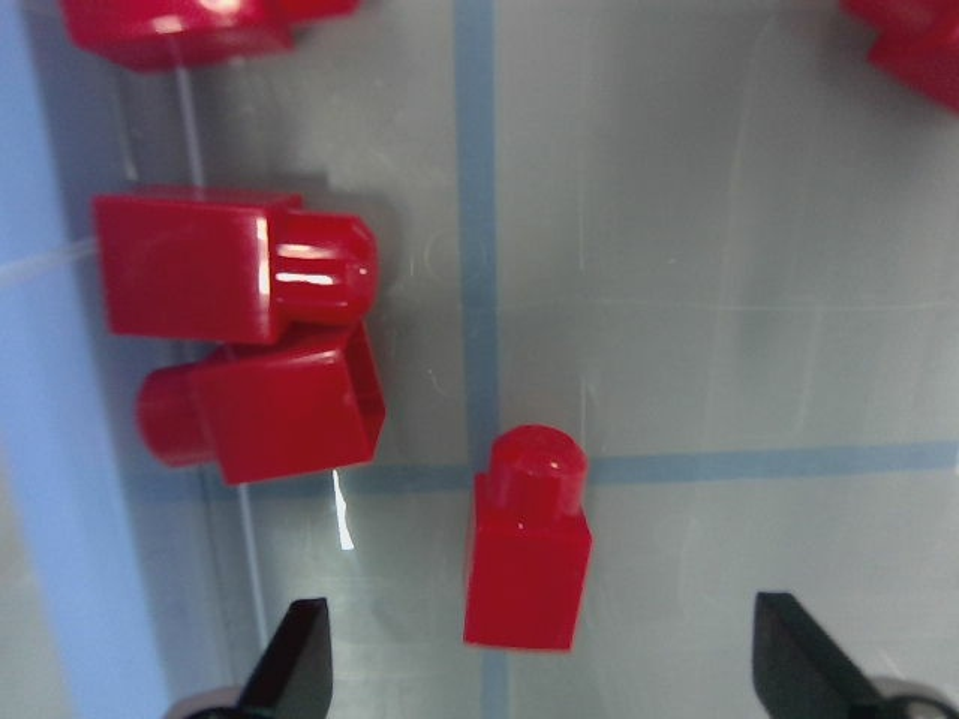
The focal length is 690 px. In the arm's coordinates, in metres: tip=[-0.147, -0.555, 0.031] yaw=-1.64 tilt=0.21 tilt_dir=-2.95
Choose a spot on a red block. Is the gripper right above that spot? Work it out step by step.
Red block: at (531, 539)
Where the gripper would land: (526, 557)
Error right in the picture: about 0.001 m
Error up in the picture: about 0.005 m
Picture right, in the arm's axes = (cos(yaw), sin(yaw)) = (cos(-1.64), sin(-1.64)) = (-0.069, -0.998)
Picture up, in the arm's axes = (-sin(yaw), cos(yaw)) = (0.998, -0.069)
Move = error right * picture right + error up * picture up = 0.001 * (-0.069, -0.998) + 0.005 * (0.998, -0.069) = (0.005, -0.001) m
Target = tip + move = (-0.147, -0.555) + (0.005, -0.001) = (-0.142, -0.556) m
Length of the move = sqrt(0.005^2 + (-0.001)^2) = 0.005 m
Lined up (within 0.02 m)? 0.005 < 0.02, so yes
